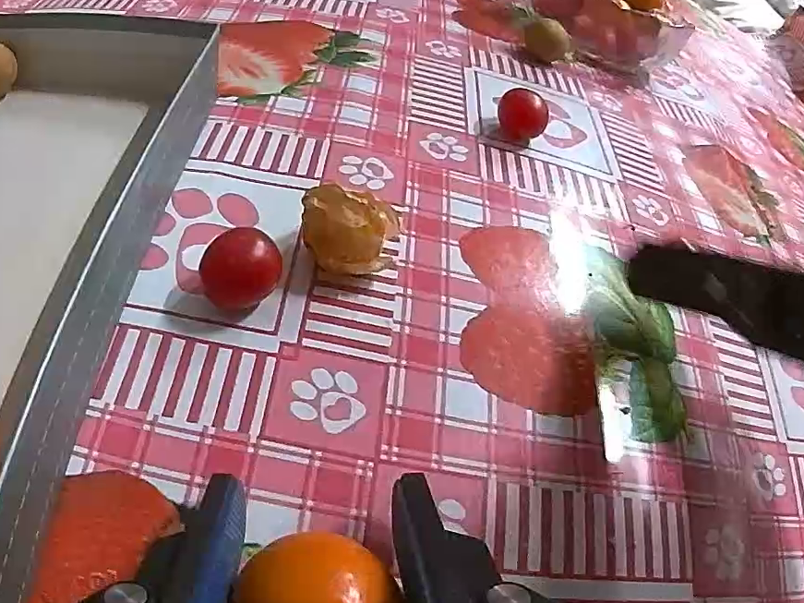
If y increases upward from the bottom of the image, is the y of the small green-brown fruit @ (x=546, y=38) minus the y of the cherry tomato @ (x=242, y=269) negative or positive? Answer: positive
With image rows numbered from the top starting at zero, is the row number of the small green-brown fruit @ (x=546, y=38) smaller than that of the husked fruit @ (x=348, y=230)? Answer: yes
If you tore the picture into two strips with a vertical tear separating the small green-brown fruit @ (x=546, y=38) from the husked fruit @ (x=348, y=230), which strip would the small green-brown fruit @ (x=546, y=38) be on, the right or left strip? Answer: right
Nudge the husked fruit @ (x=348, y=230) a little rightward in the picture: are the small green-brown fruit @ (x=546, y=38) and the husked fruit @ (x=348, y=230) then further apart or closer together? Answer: closer together
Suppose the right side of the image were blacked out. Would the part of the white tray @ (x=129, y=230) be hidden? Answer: no
